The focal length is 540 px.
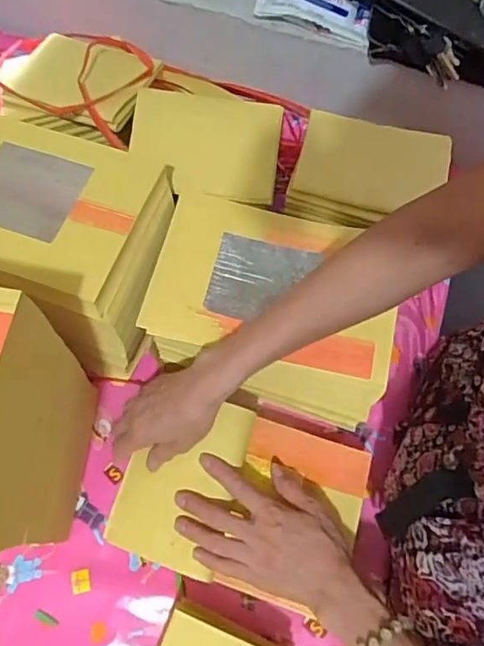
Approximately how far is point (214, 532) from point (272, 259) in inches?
10.53

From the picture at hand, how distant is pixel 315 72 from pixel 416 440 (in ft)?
1.587

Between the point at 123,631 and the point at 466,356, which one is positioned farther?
the point at 123,631

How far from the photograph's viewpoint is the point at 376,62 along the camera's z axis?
63.7 centimetres

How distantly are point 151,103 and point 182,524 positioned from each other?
1.484ft

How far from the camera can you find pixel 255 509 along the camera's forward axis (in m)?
0.524

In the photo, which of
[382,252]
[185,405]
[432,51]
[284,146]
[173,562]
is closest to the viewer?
[382,252]

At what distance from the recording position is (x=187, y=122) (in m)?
0.610

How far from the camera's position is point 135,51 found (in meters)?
0.616

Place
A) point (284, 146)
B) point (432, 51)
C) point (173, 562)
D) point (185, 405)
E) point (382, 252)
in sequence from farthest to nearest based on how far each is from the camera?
point (284, 146) → point (432, 51) → point (173, 562) → point (185, 405) → point (382, 252)

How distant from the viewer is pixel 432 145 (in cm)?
59.0

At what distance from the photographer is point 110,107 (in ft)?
1.913

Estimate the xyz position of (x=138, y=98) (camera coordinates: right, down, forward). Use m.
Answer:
(-0.121, -0.262, 0.591)

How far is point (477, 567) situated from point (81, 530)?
0.390 meters

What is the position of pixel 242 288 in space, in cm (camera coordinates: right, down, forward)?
(-0.1, -3.9, 54.7)

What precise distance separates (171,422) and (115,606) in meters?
0.225

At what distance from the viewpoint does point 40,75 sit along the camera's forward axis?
0.584 meters

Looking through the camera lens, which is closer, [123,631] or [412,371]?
[123,631]

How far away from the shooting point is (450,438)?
451mm

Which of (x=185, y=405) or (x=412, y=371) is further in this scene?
(x=412, y=371)

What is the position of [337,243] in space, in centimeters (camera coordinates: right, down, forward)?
(9.8, -8.8, 56.2)

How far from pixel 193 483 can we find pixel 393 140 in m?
0.425

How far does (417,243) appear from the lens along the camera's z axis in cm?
40.0
